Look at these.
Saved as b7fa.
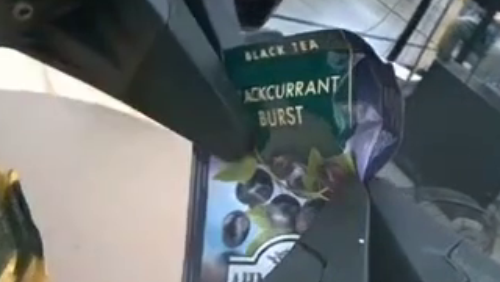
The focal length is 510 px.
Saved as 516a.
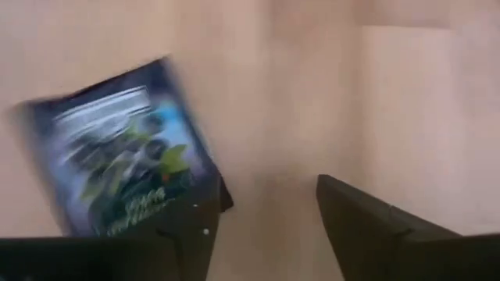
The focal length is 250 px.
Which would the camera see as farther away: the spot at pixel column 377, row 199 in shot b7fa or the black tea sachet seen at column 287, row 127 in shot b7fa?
That's the black tea sachet seen at column 287, row 127 in shot b7fa.
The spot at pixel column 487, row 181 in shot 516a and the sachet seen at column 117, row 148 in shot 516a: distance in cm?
I get 17.0 cm.
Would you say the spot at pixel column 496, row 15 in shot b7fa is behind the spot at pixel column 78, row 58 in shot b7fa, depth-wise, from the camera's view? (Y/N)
Y
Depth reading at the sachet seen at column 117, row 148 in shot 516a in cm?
It's about 11.6 cm away.
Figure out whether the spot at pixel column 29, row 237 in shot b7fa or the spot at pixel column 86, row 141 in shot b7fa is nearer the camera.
Looks like the spot at pixel column 29, row 237 in shot b7fa.
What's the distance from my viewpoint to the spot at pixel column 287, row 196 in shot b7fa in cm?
I'd say 12.4 cm.
